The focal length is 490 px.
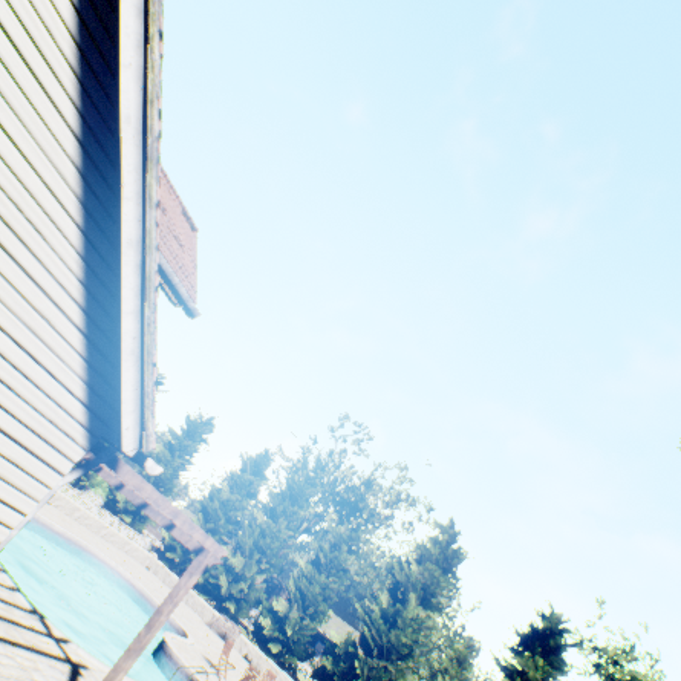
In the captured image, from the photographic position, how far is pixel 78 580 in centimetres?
2176

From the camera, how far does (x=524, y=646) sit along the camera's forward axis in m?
25.2

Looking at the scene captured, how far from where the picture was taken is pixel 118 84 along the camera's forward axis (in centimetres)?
415

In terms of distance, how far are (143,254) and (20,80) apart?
5.21 feet

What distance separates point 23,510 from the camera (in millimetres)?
4554

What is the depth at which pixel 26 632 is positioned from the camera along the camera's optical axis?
26.7ft

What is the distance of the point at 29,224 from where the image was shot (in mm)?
4119

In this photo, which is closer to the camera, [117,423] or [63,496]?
[117,423]

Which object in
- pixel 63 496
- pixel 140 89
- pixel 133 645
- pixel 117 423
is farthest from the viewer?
pixel 63 496

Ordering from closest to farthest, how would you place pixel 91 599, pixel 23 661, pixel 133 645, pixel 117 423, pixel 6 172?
pixel 6 172, pixel 117 423, pixel 133 645, pixel 23 661, pixel 91 599

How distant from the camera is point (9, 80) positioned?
3817mm

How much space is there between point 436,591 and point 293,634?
9.03m

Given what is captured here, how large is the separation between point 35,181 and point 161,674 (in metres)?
16.5

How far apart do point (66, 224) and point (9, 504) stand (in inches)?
109

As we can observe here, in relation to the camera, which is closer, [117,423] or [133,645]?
[117,423]

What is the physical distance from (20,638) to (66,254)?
24.7ft

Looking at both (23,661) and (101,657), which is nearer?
(23,661)

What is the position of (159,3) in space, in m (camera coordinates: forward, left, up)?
(4.17, 1.52, 2.75)

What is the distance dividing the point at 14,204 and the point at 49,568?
2287 centimetres

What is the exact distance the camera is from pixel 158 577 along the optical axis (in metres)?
30.6

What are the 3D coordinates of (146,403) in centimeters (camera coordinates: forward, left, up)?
(488, 203, -67)

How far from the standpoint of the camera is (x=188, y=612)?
2616 cm

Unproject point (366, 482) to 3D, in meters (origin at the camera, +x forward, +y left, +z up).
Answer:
(44.82, -2.20, -13.40)
